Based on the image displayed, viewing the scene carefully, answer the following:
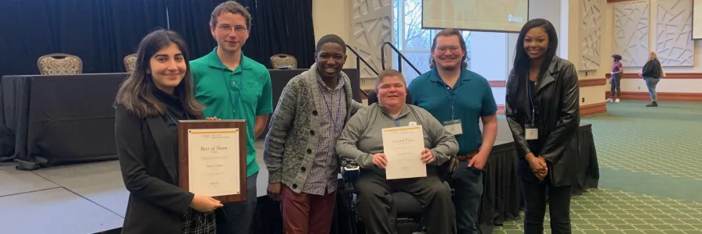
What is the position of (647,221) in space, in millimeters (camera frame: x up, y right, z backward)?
(-753, 2142, -3664)

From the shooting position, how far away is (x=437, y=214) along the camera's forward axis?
225 cm

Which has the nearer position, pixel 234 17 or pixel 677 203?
pixel 234 17

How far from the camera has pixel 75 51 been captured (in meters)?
5.65

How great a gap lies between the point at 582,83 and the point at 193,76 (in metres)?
9.78

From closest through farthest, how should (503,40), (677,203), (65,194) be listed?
(65,194) < (677,203) < (503,40)

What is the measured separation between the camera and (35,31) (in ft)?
17.7

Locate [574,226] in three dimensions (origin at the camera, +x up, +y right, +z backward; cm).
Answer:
(-77, 157, -357)

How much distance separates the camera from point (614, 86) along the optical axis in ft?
46.7

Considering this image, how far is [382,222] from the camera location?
2.19 metres

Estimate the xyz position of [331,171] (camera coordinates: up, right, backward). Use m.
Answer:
(-0.24, -0.08, -2.23)

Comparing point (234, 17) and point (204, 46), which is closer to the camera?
point (234, 17)

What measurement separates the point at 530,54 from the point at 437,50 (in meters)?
0.44

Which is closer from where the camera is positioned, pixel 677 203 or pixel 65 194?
pixel 65 194

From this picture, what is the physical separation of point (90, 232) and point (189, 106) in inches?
40.7

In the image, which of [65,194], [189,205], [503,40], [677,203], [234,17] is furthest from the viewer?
[503,40]

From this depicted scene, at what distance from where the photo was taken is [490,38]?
36.2ft

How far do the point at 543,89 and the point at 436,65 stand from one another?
51cm

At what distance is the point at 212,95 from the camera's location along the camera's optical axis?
1.97m

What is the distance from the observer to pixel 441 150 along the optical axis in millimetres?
2271

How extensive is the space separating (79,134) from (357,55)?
388 cm

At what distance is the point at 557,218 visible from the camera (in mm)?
2416

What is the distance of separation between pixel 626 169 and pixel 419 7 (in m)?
5.92
